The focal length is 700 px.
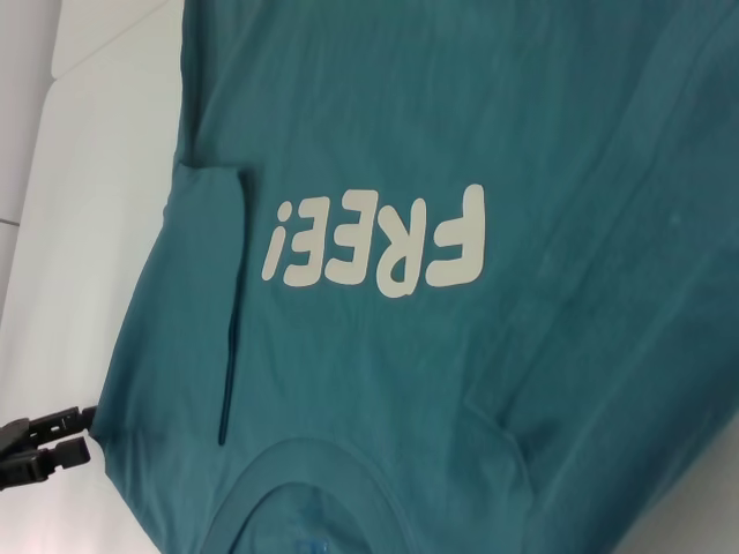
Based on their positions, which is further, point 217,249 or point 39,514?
point 39,514

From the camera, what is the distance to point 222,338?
1.522 ft

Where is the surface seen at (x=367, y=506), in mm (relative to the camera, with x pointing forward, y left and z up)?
(339, 4, -109)

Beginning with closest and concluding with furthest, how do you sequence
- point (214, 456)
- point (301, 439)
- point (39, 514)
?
point (301, 439)
point (214, 456)
point (39, 514)

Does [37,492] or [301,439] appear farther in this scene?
[37,492]

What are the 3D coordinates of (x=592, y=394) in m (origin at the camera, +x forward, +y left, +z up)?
(0.265, -0.081, -0.043)

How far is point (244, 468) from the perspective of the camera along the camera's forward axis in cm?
41.8

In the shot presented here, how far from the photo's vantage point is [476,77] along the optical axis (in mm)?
343

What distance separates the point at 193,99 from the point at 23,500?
1.386ft

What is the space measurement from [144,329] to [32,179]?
41.6cm

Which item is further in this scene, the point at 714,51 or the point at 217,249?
the point at 217,249

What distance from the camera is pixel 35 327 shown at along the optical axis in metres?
0.747

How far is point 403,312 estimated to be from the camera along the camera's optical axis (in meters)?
0.348

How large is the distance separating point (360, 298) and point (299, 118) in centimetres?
14.3

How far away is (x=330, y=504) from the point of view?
0.359 meters

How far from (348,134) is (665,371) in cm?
23.3

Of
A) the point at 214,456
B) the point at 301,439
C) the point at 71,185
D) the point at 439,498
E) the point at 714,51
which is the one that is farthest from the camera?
the point at 71,185

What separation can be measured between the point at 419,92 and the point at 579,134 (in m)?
0.107

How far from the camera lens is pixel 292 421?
15.47 inches

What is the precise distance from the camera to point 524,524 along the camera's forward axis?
0.899 ft

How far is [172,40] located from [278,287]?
0.316 meters

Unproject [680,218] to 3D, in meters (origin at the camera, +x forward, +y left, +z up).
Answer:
(0.254, -0.110, 0.022)

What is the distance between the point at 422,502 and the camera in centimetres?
31.3
